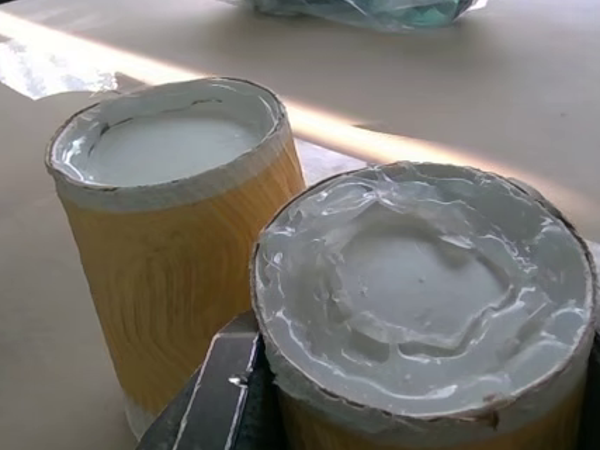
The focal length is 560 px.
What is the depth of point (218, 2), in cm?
49.0
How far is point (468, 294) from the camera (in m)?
0.076
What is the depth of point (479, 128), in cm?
27.4
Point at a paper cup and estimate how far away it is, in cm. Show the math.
Pixel: (423, 291)
Edges: (276, 376), (583, 376)
Apparent size = 583 - 276 = 307 px
True size: about 3.9 cm
Distance = focal length * true size / apparent size = 560 * 3.9 / 307 = 7.1 cm
